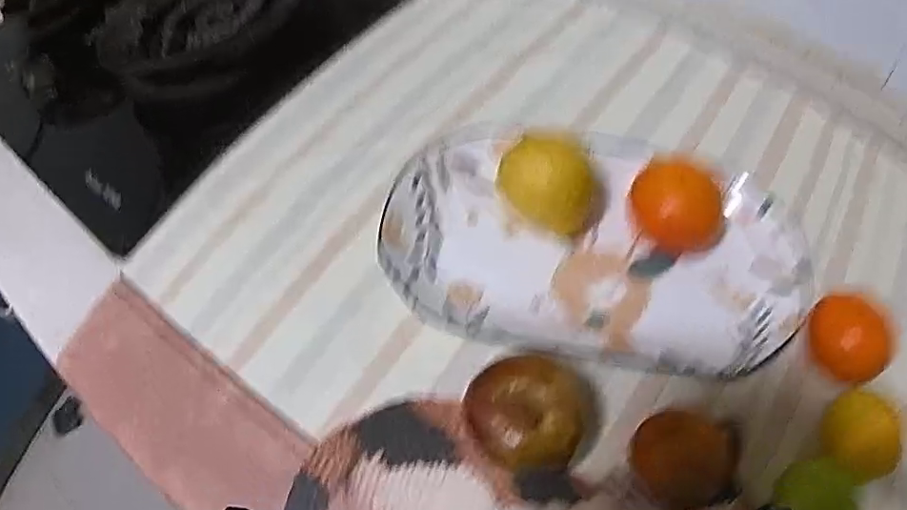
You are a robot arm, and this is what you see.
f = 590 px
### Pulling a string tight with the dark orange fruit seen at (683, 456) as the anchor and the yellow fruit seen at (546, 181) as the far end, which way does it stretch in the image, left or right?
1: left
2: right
1

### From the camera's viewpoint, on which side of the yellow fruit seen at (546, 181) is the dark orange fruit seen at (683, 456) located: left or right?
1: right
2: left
1

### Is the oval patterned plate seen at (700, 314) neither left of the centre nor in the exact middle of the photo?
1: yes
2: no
1

